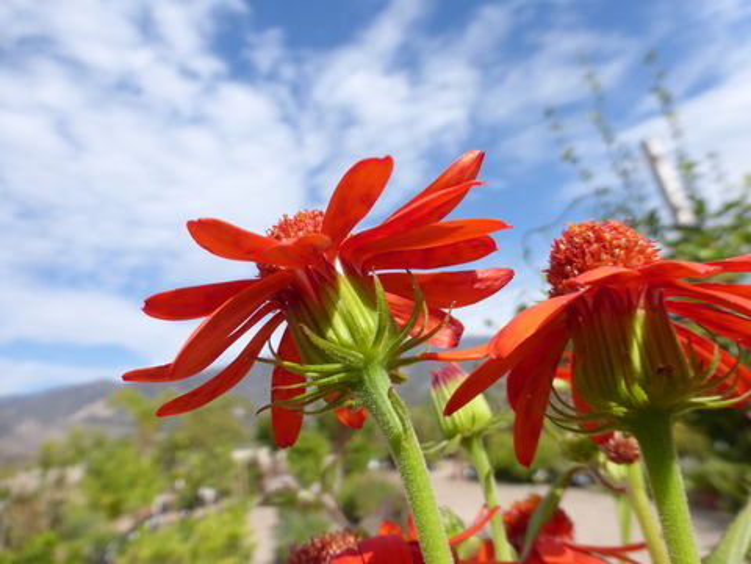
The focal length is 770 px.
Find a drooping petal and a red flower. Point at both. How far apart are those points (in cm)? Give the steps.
Drooping petal: at (432, 235), depth ≈ 9.1 cm
Red flower: at (315, 268), depth ≈ 9.7 cm
Difference across the image ≈ 1.5 cm
Depth difference = 9.7 - 9.1 = 0.6 cm
Total distance = sqrt(difference across the image^2 + depth difference^2) = sqrt(1.5^2 + 0.6^2) = 1.6 cm
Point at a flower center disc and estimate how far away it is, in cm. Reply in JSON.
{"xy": [596, 251], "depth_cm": 10.0}
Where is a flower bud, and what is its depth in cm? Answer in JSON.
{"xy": [462, 415], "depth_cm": 12.7}
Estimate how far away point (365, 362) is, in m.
0.089
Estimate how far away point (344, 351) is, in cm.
8.9
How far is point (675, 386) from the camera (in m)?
0.083
